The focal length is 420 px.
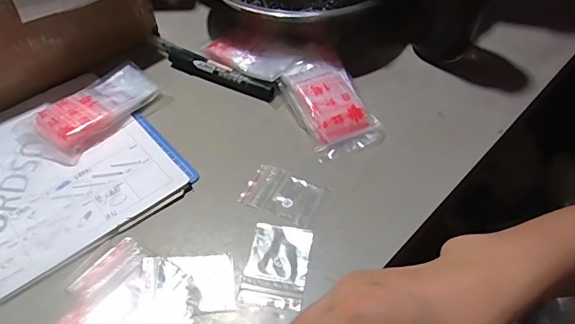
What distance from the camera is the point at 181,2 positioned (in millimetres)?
602

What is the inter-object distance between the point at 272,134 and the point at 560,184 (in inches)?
29.58

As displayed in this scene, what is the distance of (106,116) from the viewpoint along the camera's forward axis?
417 mm

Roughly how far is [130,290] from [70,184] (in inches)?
5.17

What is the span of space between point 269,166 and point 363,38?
10.37 inches

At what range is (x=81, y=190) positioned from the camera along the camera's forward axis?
0.376 m

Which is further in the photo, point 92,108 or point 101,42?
point 101,42

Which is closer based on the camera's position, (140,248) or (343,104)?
(140,248)

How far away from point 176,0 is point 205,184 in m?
0.335

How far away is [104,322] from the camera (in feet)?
0.951

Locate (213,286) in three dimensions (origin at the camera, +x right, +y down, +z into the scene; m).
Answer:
(-0.057, 0.097, 0.318)

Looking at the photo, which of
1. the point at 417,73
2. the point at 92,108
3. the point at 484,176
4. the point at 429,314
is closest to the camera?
the point at 429,314

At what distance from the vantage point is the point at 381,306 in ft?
0.671

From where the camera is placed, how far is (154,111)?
1.482 ft

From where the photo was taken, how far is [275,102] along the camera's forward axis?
46.4cm

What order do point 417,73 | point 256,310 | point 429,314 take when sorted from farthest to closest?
point 417,73 → point 256,310 → point 429,314

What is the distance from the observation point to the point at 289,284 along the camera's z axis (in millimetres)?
317

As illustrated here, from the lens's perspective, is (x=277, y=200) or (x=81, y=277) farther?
(x=277, y=200)

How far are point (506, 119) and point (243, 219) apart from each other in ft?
1.013

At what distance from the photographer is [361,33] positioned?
22.31 inches

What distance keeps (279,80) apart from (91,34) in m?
0.224

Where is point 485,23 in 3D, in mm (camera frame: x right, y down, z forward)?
(256, -177, 562)

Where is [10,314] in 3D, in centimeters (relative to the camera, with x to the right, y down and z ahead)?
(-20.6, 11.3, 29.9)
